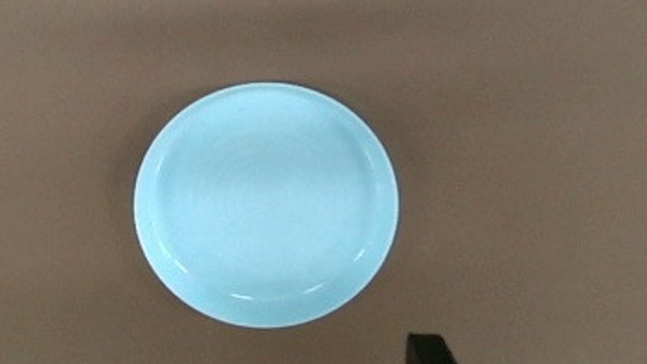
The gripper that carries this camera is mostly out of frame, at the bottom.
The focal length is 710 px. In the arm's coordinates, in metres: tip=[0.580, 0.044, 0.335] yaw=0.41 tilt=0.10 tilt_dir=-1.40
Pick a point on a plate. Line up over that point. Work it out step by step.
Plate: at (267, 203)
Spot straight below the gripper: (241, 75)
Offset right in the picture ≈ 0.017 m
Offset up in the picture ≈ -0.094 m
Picture right, in the arm's axes = (cos(yaw), sin(yaw)) = (cos(0.41), sin(0.41)) = (0.917, 0.399)
Picture up, in the arm's axes = (-sin(yaw), cos(yaw)) = (-0.399, 0.917)
Move = offset right × picture right + offset up × picture up = 0.017 × (0.917, 0.399) + (-0.094) × (-0.399, 0.917) = (0.053, -0.079) m
New position = tip + move = (0.580, 0.044) + (0.053, -0.079) = (0.633, -0.035) m
Length of the move = √(0.053² + (-0.079)²) = 0.095 m
Lined up before the move (within 0.02 m)? 0.095 ≥ 0.02, so no
